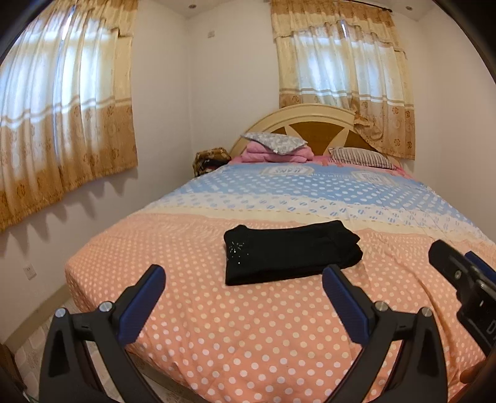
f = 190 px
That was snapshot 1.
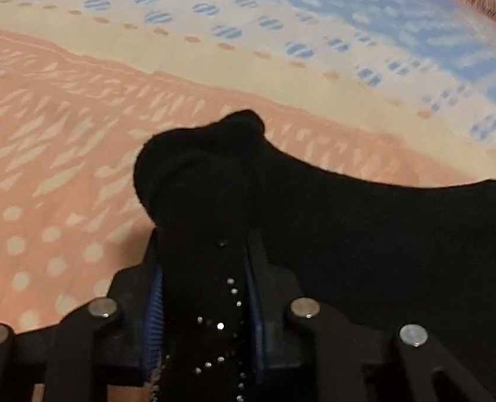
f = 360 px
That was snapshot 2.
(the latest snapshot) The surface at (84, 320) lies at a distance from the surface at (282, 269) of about 0.05 m.
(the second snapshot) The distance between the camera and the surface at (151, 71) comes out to 0.23 m.
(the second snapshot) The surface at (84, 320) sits 0.07 m from the camera.
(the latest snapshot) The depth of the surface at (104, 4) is 0.28 m.
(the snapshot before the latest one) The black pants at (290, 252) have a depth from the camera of 0.35 m.
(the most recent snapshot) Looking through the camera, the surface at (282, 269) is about 0.10 m away.
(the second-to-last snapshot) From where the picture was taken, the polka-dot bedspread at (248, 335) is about 0.22 m away.
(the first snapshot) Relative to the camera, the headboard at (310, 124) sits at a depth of 1.74 m.
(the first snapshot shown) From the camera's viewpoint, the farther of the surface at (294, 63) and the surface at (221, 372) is the surface at (294, 63).
